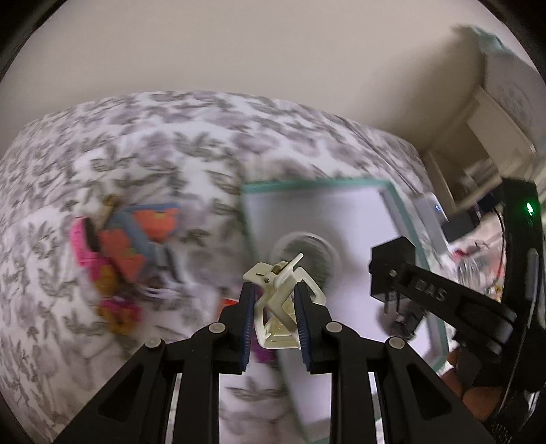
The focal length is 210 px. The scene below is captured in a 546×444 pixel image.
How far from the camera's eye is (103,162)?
0.758ft

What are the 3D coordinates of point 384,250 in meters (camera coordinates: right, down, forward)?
(0.102, 0.014, 0.171)

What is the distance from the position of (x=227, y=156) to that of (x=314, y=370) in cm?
27.1

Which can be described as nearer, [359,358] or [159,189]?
[359,358]

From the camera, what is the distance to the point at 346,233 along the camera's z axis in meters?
0.26

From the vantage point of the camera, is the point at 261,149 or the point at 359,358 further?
the point at 261,149

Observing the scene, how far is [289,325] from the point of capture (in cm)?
11.2

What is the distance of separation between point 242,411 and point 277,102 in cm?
48.6

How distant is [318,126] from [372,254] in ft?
0.91

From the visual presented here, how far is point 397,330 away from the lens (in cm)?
19.7

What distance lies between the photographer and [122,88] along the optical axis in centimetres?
29.8

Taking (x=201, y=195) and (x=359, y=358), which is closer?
(x=359, y=358)

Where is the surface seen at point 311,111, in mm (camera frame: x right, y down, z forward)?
(78, -247, 365)

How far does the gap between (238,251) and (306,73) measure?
0.36m

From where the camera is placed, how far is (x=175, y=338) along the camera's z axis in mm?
170

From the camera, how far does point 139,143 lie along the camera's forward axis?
255 millimetres

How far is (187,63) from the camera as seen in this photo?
0.938 ft

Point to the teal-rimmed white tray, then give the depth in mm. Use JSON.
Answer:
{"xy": [389, 188], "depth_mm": 286}
